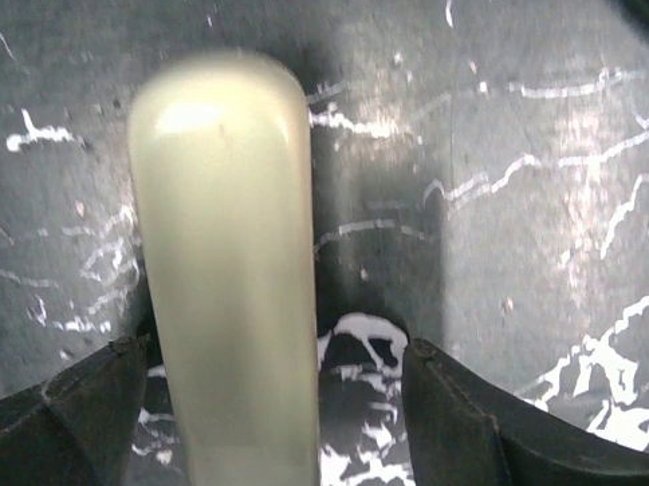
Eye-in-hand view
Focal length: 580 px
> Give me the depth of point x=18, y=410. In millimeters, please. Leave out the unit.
92
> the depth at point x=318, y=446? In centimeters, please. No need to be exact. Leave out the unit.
13
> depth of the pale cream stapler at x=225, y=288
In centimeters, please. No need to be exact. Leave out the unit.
11
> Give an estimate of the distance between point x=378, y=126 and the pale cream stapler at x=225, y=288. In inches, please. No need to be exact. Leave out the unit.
2
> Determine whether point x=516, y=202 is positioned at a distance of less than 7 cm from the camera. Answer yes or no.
No.
